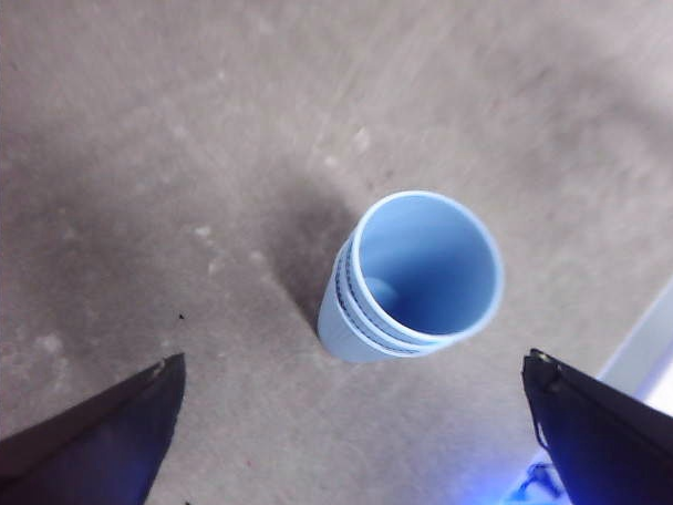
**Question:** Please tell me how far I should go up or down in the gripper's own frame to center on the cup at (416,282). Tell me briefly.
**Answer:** The gripper should go 60 millimetres down.

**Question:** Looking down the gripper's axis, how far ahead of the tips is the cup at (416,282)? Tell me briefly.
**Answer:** 213 millimetres forward.

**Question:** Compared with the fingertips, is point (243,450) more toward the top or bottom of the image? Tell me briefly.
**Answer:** Point (243,450) is nearer the bottom of the image than the fingertips.

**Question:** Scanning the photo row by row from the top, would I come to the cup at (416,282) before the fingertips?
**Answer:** Yes.

